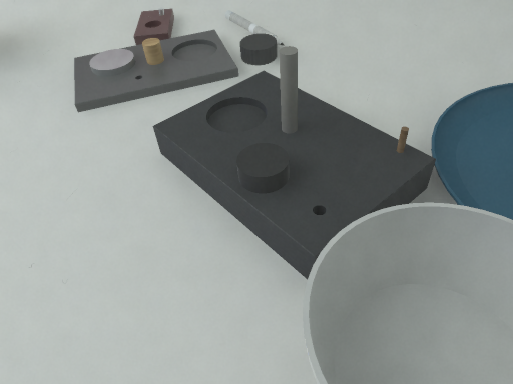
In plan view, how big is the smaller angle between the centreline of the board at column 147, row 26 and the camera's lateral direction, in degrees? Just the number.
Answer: 86
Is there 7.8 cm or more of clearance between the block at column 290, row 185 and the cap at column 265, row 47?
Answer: No
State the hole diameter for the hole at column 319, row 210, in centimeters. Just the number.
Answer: 0.7
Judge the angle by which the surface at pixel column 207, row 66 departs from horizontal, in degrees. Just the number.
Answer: 0
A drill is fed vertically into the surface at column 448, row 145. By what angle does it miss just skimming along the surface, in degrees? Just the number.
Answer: 70
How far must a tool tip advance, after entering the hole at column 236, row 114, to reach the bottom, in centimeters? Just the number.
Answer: 0.6
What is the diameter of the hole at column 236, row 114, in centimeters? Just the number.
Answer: 4.3
